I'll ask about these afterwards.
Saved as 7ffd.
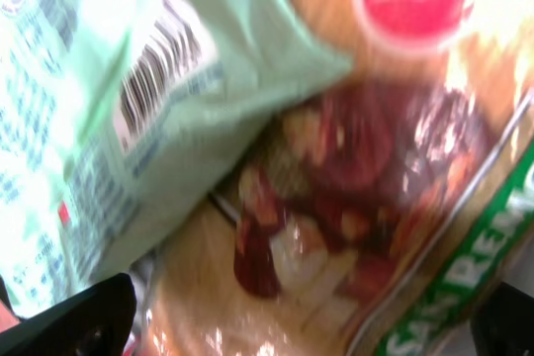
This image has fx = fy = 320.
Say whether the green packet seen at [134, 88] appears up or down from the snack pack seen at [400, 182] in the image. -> up
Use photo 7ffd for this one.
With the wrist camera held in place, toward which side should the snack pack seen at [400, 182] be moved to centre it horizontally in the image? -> left
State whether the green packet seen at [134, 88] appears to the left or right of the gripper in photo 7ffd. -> left
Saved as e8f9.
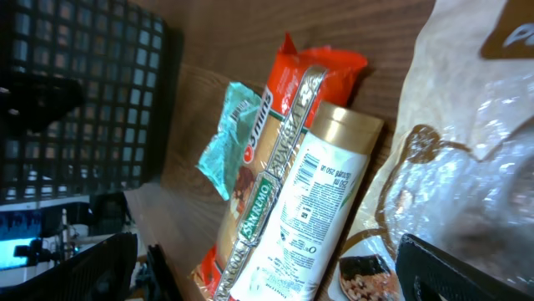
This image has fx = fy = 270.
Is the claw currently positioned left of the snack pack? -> yes
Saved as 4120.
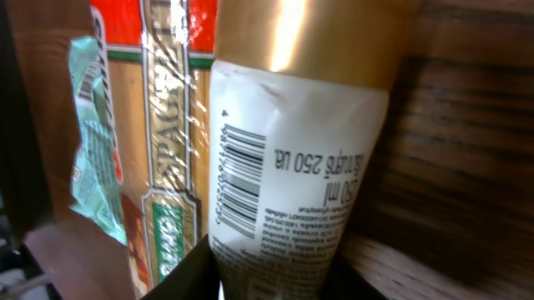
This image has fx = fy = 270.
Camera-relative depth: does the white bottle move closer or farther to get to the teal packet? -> farther
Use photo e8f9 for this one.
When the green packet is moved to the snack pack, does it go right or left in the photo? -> right
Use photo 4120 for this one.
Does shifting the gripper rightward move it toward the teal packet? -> no
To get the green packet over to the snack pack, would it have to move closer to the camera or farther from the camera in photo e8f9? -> closer
